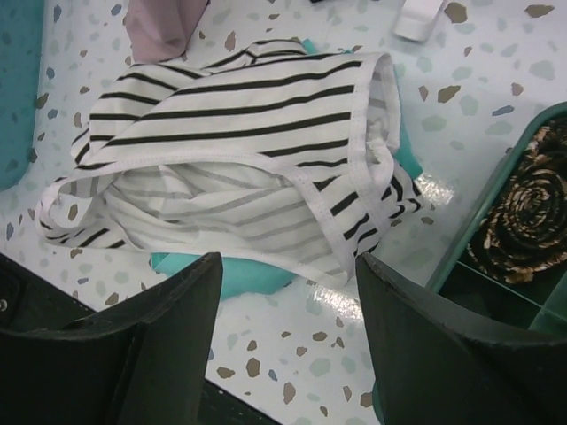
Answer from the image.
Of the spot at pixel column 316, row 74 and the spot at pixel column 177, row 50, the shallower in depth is the spot at pixel column 316, row 74.
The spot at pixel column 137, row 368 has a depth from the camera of 68 mm.
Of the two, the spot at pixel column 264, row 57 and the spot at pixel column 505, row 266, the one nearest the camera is the spot at pixel column 505, row 266.
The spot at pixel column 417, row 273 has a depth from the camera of 299 mm.
